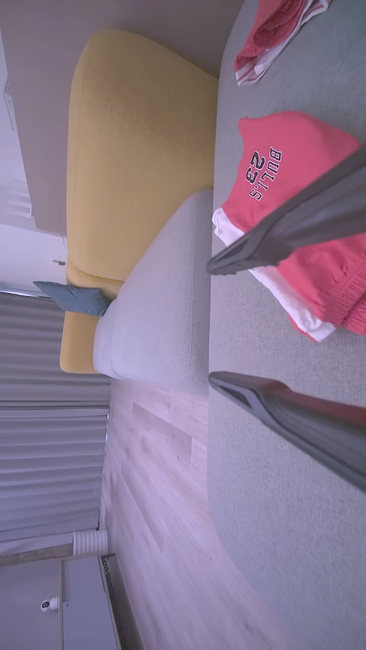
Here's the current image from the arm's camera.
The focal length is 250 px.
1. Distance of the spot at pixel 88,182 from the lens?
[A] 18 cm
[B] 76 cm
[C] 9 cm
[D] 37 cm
[B] 76 cm
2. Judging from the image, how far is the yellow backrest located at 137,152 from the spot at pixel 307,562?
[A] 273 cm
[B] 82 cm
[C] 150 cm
[B] 82 cm
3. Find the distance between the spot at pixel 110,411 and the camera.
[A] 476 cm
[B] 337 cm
[B] 337 cm
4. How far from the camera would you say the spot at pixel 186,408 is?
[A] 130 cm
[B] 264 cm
[A] 130 cm
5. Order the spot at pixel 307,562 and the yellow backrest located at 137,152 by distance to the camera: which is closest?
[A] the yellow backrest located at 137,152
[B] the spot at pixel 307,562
[B] the spot at pixel 307,562
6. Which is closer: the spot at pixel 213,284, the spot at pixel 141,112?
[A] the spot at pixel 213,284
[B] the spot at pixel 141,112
[A] the spot at pixel 213,284
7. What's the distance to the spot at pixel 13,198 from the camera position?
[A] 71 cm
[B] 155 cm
[B] 155 cm
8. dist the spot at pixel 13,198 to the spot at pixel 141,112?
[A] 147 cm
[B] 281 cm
[A] 147 cm
